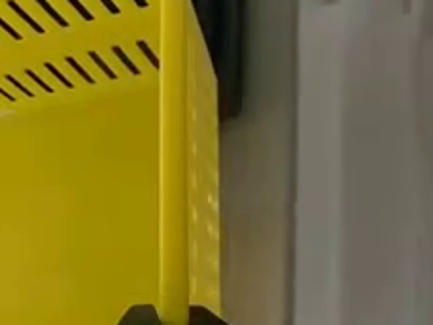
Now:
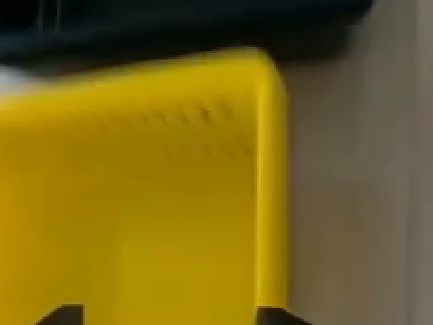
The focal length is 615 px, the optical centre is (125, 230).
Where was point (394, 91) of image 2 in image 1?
[342, 129]
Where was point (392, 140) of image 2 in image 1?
[342, 172]
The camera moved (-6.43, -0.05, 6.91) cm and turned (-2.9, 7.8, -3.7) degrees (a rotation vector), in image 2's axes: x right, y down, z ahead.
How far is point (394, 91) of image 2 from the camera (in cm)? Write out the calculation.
Same point in image 1: (342, 129)
Lens distortion: small
With the camera's turn undone = (342, 129) rotated by (2.9, -7.8, 3.7) degrees = (260, 112)
Shift in x = 260 − 394 = -134 px
Pixels from centre = 260 − 125 = 135 px
Depth = (focal length × move right − pixels from centre × move ahead) ÷ shift = (615 × (-6.43) − 135 × 6.91) ÷ (-134) = (-3954.45 − 932.85) ÷ (-134) = -4887.3 ÷ (-134) = 36.5 cm
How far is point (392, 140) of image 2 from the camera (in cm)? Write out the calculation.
Same point in image 1: (342, 172)
Lens distortion: small
With the camera's turn undone = (342, 172) rotated by (2.9, -7.8, 3.7) degrees = (257, 154)
Shift in x = 257 − 392 = -135 px
Pixels from centre = 257 − 125 = 132 px
Depth = (focal length × move right − pixels from centre × move ahead) ÷ shift = (615 × (-6.43) − 132 × 6.91) ÷ (-135) = (-3954.45 − 912.12) ÷ (-135) = -4866.57 ÷ (-135) = 36.0 cm
